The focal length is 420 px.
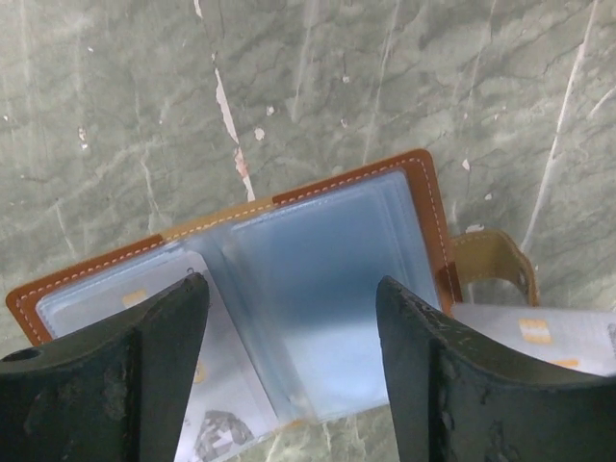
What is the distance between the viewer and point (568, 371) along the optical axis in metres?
0.069

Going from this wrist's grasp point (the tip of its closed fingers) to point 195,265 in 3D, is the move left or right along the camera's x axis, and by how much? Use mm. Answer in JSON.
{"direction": "left", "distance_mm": 33}

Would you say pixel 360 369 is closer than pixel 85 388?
No

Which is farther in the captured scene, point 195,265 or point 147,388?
point 195,265

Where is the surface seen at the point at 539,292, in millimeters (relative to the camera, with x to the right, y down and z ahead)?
(105, 28, 187)

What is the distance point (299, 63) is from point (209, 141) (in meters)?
0.041

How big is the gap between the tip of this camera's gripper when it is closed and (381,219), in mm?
40

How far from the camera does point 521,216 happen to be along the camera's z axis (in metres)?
0.175

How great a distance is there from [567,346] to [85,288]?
162 millimetres

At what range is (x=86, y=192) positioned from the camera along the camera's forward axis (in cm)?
14.4

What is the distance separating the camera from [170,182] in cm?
14.7

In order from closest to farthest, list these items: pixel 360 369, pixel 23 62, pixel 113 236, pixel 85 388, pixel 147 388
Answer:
1. pixel 85 388
2. pixel 147 388
3. pixel 23 62
4. pixel 113 236
5. pixel 360 369

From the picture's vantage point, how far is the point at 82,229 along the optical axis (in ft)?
0.483

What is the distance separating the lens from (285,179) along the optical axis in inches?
6.06

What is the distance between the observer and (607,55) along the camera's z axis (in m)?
0.160

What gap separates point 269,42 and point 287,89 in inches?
0.63

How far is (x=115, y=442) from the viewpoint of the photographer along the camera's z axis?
0.079 m

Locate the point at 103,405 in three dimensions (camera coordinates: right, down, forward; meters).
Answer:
(-0.037, 0.032, 0.074)

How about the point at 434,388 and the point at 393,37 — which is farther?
the point at 393,37

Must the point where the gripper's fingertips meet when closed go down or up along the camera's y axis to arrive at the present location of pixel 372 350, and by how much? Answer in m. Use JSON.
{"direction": "down", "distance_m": 0.030}

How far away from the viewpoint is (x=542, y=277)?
0.186m

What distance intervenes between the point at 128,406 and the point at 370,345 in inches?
4.07

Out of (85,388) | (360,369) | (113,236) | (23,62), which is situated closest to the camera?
(85,388)

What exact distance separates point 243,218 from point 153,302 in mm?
50

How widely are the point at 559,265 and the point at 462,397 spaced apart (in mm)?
148

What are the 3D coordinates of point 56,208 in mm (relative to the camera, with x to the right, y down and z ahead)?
(-88, -8, 144)

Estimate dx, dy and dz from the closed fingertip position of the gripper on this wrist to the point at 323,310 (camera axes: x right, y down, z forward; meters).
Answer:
(0.013, 0.012, 0.010)
